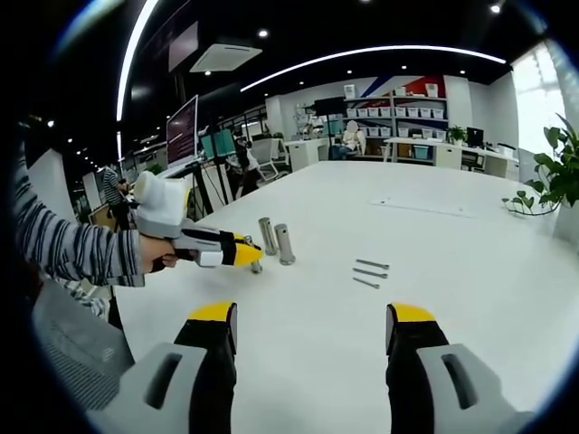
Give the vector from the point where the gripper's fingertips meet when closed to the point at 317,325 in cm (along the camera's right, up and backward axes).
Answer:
(1.5, -5.6, -6.8)

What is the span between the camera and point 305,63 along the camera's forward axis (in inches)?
130.19

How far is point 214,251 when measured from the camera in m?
0.218

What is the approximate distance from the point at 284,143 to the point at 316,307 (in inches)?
161.84

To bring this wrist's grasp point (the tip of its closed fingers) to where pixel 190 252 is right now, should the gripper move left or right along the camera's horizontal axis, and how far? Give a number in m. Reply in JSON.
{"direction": "left", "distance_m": 0.140}

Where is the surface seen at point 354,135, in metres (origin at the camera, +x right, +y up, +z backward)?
(1.255, 2.041, -4.112)

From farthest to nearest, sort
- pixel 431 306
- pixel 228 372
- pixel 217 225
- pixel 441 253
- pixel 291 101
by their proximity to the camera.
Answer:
pixel 291 101
pixel 217 225
pixel 441 253
pixel 431 306
pixel 228 372

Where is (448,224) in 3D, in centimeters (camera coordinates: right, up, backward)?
(31.7, -0.8, -32.5)

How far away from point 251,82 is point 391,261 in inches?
213.56

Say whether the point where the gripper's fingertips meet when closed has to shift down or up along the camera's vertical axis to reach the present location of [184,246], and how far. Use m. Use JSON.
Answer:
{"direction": "up", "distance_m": 0.032}

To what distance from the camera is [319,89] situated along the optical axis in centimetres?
488.9

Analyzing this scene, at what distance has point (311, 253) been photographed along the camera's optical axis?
1.051ft

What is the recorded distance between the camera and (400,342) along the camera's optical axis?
3.42 inches

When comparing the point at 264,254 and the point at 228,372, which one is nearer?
the point at 228,372

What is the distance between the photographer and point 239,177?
2.335 meters

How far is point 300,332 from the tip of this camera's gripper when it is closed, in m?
0.088

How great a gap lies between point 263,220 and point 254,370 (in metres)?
0.229

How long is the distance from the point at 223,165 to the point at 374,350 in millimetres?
2318

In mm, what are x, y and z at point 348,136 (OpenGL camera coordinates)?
(1125, 2017, -4138)

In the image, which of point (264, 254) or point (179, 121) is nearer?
point (264, 254)

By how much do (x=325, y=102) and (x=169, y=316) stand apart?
4.099 meters

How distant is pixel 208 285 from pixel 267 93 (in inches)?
271.54

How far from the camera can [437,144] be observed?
2023mm

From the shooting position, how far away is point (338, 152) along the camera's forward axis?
389.3 cm

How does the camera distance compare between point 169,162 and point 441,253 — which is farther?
point 169,162

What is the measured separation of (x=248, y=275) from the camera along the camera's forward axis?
28.8 centimetres

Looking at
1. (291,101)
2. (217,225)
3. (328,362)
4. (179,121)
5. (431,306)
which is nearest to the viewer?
(328,362)
